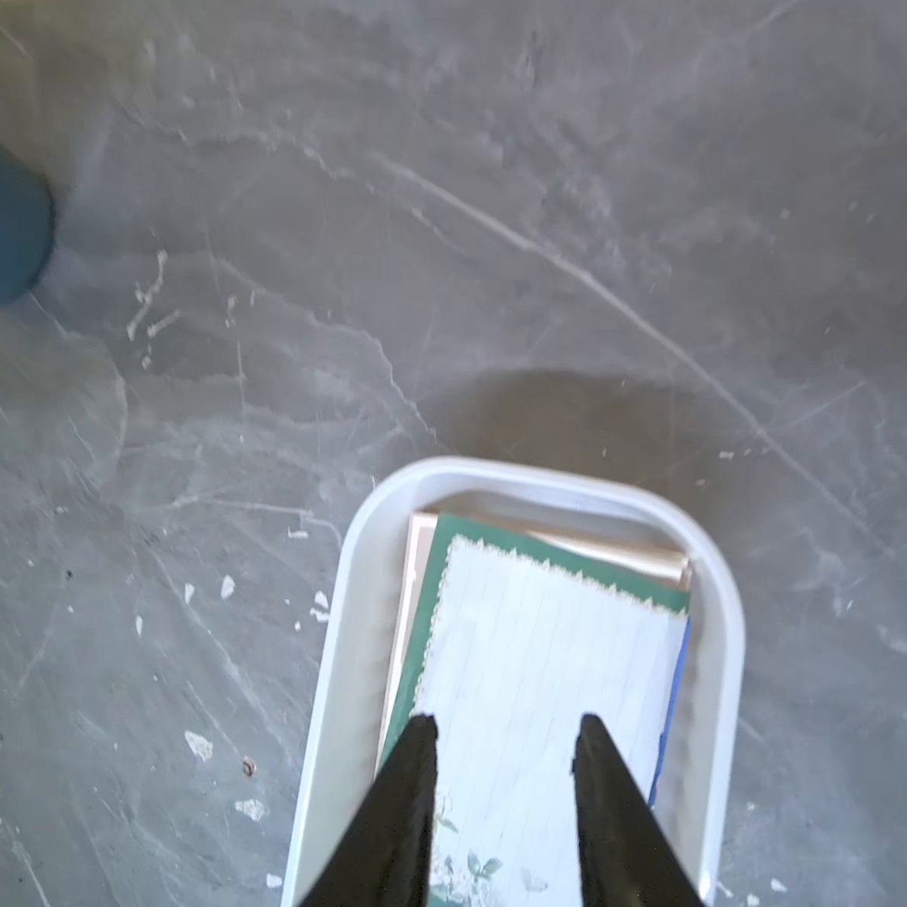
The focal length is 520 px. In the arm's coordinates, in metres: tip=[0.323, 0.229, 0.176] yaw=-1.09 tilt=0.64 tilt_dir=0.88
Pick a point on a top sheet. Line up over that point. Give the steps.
Top sheet: at (546, 663)
Spot straight below the gripper: (576, 620)
Gap right in the picture ≈ -0.012 m
Gap up in the picture ≈ -0.016 m
Picture right, in the arm's axes = (cos(yaw), sin(yaw)) = (cos(-1.09), sin(-1.09)) = (0.462, -0.887)
Picture up, in the arm's axes = (-sin(yaw), cos(yaw)) = (0.887, 0.462)
Move = gap right * picture right + gap up * picture up = -0.012 * (0.462, -0.887) + (-0.016) * (0.887, 0.462) = (-0.020, 0.003) m
New position = tip + move = (0.323, 0.229) + (-0.020, 0.003) = (0.303, 0.232) m
Length of the move = sqrt((-0.020)^2 + 0.003^2) = 0.02022 m
Already lined up (within 0.02 m)? 0.02022 >= 0.02, so no
